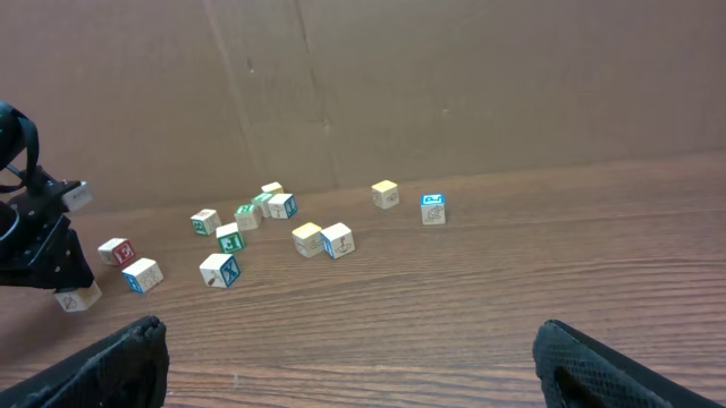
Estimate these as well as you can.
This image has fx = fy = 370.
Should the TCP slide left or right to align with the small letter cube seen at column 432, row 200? right
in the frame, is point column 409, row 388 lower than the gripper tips yes
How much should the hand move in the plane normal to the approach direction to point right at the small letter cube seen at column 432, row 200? right: 0.093 m; down: 0.126 m
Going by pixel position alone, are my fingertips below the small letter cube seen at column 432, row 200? yes
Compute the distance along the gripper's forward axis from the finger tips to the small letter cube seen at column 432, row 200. approximately 0.369 m
